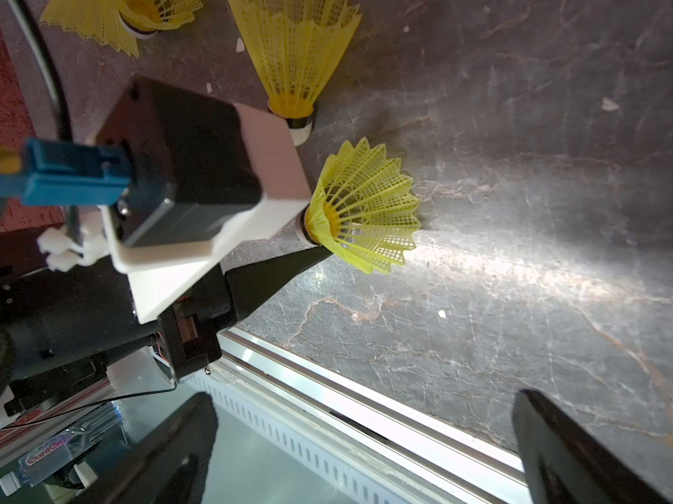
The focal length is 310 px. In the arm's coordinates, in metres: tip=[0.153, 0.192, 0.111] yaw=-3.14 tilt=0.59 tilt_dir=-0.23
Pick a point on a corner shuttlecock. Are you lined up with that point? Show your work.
Corner shuttlecock: pixel (361, 221)
Where the gripper would land: (466, 276)
Error right in the image ≈ -0.054 m
Error up in the image ≈ 0.028 m
Image right, in the arm's axes = (cos(yaw), sin(yaw)) = (cos(-3.14), sin(-3.14)) = (-1.000, -0.002)
Image up, in the arm's axes = (-sin(yaw), cos(yaw)) = (0.002, -1.000)
Move = error right · image right + error up · image up = -0.054 · (-1.000, -0.002) + 0.028 · (0.002, -1.000) = (0.054, -0.028) m
Target = tip + move = (0.153, 0.192) + (0.054, -0.028) = (0.207, 0.164) m
Distance to move = √(0.054² + (-0.028)²) = 0.061 m
Lined up (within 0.02 m)? 0.061 ≥ 0.02, so no
